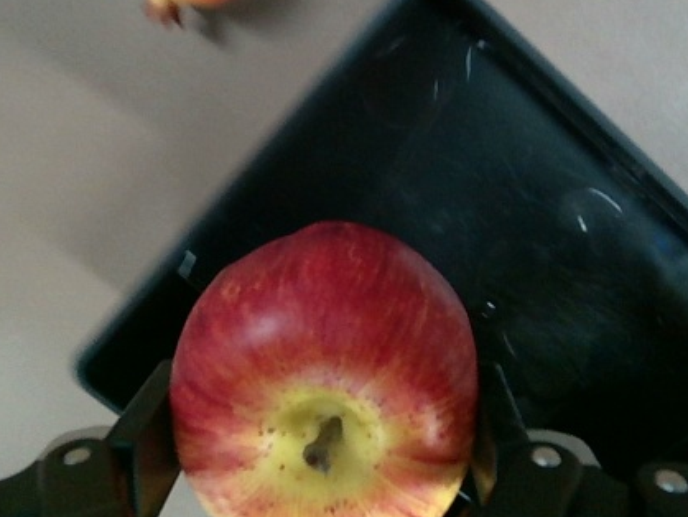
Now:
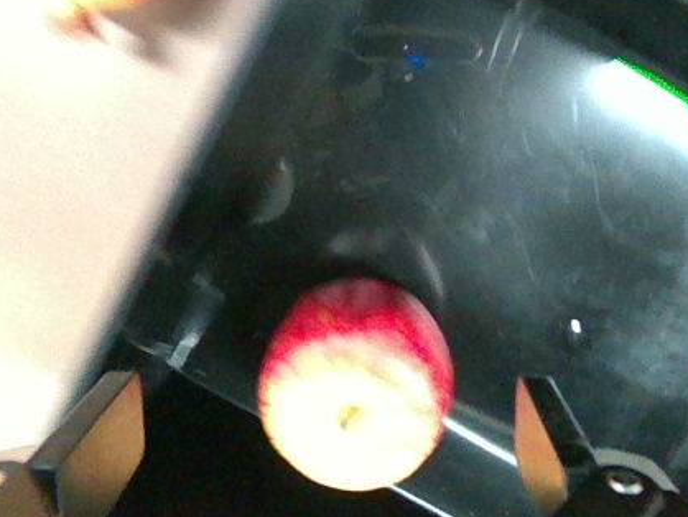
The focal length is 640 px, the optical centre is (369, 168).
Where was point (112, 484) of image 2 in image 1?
on the gripper
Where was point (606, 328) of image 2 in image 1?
[508, 311]
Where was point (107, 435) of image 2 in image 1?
on the gripper
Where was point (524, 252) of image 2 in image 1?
[462, 245]
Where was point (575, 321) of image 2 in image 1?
[487, 301]
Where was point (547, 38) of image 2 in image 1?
[518, 95]
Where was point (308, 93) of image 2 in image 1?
[328, 92]
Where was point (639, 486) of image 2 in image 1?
on the gripper
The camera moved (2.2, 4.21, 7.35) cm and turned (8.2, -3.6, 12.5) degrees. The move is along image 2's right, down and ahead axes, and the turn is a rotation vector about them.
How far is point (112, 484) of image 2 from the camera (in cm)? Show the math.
Match in image 1: it moves with the camera, so can't triangulate
Depth ≈ 13.4 cm
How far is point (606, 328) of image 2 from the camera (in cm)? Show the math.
Match in image 1: (508, 311)
Lens distortion: small
With the camera's turn undone = (508, 311) rotated by (-8.2, 3.6, -12.5) degrees = (597, 373)
Parallax in y = 373 − 328 = 45 px
Pixels from centre = 373 − 168 = 205 px
Depth = (focal length × move down − pixels from centre × move ahead) / parallax = (640 × 4.21 − 205 × 7.35) / 45 = (2694.4 − 1506.75) / 45 = 1187.65 / 45 = 26.4 cm
